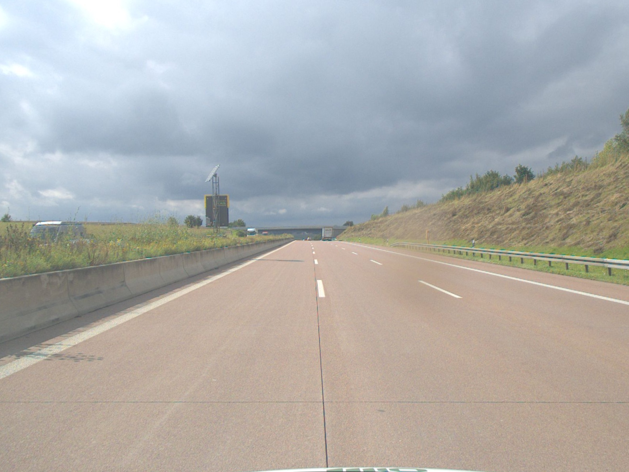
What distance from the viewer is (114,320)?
36.8ft

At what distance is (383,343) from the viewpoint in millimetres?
8926

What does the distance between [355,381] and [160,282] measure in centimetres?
1256

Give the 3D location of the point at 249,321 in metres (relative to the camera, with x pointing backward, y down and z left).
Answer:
(-11.08, 1.41, 1.12)

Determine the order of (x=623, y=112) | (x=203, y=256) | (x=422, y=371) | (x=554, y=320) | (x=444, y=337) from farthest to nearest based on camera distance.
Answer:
1. (x=623, y=112)
2. (x=203, y=256)
3. (x=554, y=320)
4. (x=444, y=337)
5. (x=422, y=371)

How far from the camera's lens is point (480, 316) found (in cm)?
1188

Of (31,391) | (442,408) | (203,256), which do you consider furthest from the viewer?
(203,256)

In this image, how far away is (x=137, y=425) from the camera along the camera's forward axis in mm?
5186

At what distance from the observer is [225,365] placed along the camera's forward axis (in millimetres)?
7492

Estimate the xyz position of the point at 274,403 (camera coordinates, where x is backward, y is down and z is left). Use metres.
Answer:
(-5.91, 1.48, 0.37)

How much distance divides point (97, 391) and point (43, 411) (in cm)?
84

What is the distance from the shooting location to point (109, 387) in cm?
633

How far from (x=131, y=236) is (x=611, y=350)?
52.1 feet

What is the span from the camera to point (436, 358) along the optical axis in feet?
25.6

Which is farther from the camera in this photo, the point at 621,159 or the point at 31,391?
the point at 621,159

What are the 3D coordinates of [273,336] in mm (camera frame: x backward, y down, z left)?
(-9505, 1430, 612)

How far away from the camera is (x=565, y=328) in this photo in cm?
1043

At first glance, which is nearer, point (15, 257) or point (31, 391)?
point (31, 391)

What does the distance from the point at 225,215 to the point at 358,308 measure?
2758 cm

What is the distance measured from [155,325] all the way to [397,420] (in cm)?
638

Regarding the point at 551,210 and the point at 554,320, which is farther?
the point at 551,210

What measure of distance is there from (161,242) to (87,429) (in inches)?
674

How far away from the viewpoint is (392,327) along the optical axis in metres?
10.5
